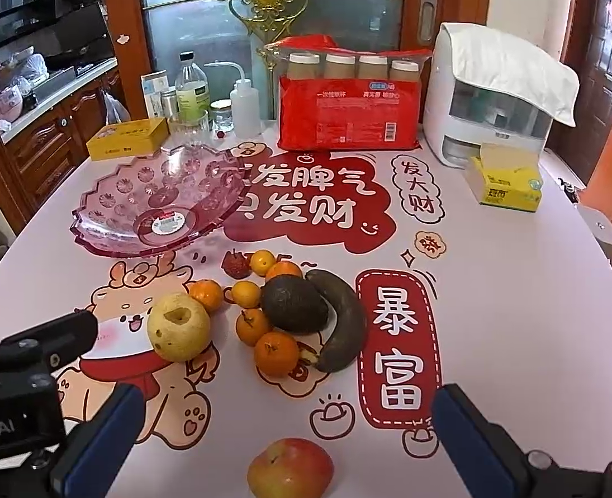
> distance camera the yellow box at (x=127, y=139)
657 mm.
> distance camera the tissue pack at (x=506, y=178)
537 mm.
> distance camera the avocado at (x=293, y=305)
335 mm.
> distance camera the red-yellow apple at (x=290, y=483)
208 mm.
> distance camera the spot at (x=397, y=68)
583 mm.
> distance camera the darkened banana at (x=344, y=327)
346 mm.
